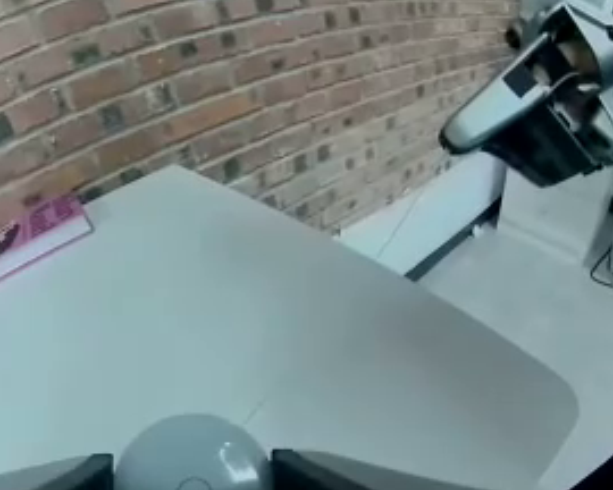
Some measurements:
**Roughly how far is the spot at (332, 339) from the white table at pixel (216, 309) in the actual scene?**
9.1 centimeters.

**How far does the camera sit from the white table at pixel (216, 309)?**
25.4 centimeters.

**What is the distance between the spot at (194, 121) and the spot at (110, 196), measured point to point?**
21.9 centimeters.

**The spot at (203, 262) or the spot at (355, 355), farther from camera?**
The spot at (203, 262).

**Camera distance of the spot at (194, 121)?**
60.6 centimeters.

